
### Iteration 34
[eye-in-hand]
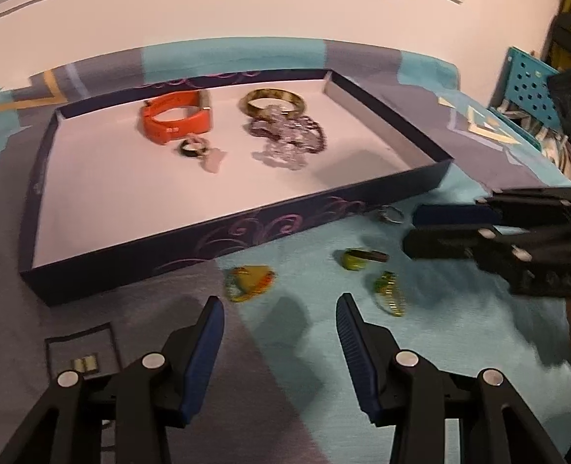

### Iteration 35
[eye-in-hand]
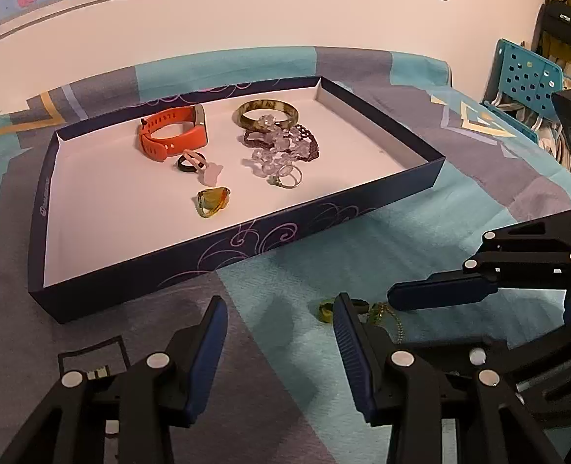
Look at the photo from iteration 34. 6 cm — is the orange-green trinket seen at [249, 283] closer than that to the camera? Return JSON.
{"estimate": false}

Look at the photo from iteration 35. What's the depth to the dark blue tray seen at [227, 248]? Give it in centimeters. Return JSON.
{"estimate_cm": 15.5}

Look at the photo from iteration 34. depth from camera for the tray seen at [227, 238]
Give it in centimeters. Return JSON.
{"estimate_cm": 15.0}

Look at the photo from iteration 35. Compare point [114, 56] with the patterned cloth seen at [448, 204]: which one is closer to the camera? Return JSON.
{"estimate": "patterned cloth seen at [448, 204]"}

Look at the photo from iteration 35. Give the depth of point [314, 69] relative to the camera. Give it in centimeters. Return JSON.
{"estimate_cm": 39.7}

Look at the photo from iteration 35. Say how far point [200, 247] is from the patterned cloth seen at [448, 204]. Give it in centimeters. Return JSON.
{"estimate_cm": 19.9}

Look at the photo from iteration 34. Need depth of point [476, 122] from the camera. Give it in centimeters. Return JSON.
{"estimate_cm": 37.5}

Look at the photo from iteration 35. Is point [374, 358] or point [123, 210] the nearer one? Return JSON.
{"estimate": "point [374, 358]"}

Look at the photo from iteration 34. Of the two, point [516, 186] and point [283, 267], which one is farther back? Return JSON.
{"estimate": "point [516, 186]"}

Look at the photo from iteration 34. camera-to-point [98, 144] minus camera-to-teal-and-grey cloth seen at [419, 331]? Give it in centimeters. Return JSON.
{"estimate_cm": 6.2}

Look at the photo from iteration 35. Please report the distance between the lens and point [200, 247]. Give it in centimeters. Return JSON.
{"estimate_cm": 14.4}

